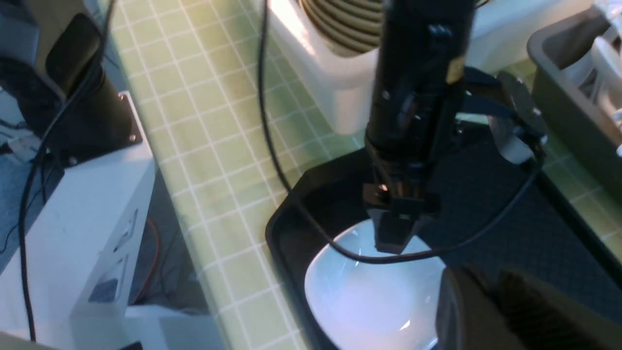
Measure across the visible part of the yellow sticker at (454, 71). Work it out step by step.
True size ≈ 1.6 cm
Endpoints: (453, 82), (458, 56)
Size in pixels = √((458 - 453)² + (82 - 56)²) = 26 px
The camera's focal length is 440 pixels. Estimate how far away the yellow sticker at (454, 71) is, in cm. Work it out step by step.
Distance = focal length × true size / size in pixels = 440 × 1.6 / 26 = 27.1 cm
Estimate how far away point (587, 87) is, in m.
0.468
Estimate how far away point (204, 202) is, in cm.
48.2
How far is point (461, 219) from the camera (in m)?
0.466
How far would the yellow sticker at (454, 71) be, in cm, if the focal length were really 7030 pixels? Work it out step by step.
Distance = focal length × true size / size in pixels = 7030 × 1.6 / 26 = 432.6 cm
